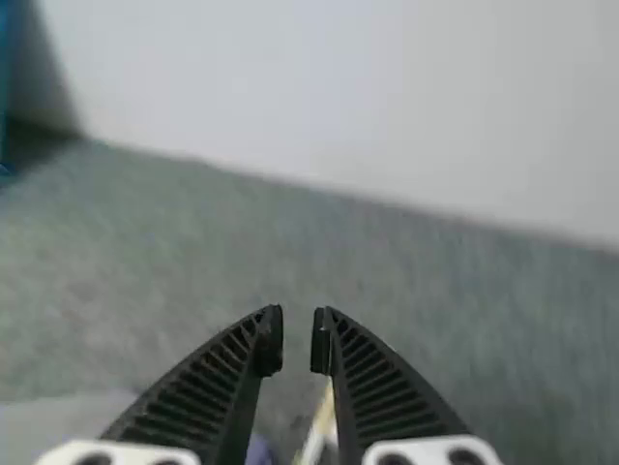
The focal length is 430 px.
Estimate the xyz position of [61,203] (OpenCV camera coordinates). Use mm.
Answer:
(-294, -33, 500)

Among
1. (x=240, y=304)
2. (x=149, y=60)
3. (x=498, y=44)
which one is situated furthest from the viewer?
(x=149, y=60)

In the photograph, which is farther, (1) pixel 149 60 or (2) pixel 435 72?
(1) pixel 149 60

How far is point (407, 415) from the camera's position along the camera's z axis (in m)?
0.09

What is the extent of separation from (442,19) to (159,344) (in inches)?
13.91

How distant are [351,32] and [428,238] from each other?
8.79 inches

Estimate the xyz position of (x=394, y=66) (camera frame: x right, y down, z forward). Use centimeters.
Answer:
(6.6, -14.6, 38.4)

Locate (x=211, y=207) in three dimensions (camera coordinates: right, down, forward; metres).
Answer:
(-0.124, -0.029, 0.505)

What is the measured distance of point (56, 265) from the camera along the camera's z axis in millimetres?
432

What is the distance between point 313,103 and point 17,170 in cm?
38.8

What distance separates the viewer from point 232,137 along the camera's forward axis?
1.618 ft

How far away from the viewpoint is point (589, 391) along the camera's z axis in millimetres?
347

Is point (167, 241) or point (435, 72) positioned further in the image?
point (167, 241)

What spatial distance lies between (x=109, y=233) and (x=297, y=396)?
0.897ft

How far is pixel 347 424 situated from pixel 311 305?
322 millimetres

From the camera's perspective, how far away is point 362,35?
1.241ft

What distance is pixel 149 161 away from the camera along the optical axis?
0.56 m

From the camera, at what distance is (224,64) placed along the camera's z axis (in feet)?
1.45

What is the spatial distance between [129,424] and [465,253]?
0.43m

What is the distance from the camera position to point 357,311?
1.314 ft

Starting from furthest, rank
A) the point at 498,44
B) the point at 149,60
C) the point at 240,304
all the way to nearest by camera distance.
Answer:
the point at 149,60 > the point at 240,304 > the point at 498,44

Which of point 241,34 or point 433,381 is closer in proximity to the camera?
point 433,381

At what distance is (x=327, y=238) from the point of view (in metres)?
0.47
